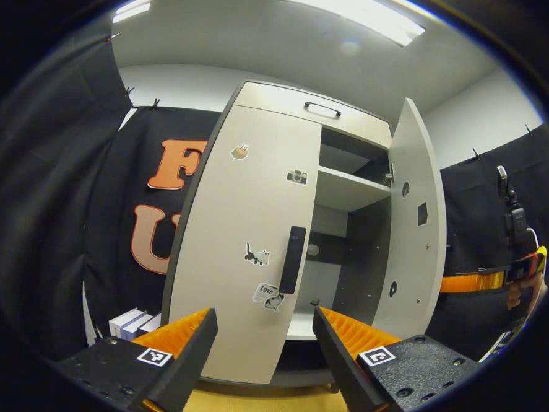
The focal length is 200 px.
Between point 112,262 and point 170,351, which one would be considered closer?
point 170,351

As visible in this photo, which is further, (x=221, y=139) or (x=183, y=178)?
(x=183, y=178)

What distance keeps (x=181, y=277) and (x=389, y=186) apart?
599mm

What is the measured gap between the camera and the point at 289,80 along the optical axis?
196.0cm

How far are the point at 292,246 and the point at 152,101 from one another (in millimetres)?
1319

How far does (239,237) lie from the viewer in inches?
15.32

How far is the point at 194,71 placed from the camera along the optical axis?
1637 mm

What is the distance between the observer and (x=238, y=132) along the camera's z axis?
1.516 feet

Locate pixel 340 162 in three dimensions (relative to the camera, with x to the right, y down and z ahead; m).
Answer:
(0.247, -0.186, 0.702)

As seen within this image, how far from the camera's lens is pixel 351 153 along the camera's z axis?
24.91 inches

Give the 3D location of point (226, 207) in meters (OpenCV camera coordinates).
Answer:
(-0.100, 0.003, 0.401)

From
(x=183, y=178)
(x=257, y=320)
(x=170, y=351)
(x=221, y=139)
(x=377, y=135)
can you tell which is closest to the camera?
(x=170, y=351)

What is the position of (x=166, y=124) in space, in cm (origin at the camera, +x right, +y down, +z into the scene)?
(-59.6, -52.9, 90.6)

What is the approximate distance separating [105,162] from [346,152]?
1047 mm

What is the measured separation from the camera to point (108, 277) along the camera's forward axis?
625 mm

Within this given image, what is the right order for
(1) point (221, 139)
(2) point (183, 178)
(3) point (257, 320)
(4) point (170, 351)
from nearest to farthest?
(4) point (170, 351) → (3) point (257, 320) → (1) point (221, 139) → (2) point (183, 178)

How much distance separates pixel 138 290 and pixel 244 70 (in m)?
2.536

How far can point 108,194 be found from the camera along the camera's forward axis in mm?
676

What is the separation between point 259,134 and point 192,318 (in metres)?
0.465

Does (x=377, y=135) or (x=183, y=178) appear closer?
(x=377, y=135)

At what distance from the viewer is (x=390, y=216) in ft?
1.598

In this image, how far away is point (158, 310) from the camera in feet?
2.227

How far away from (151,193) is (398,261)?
0.973 metres
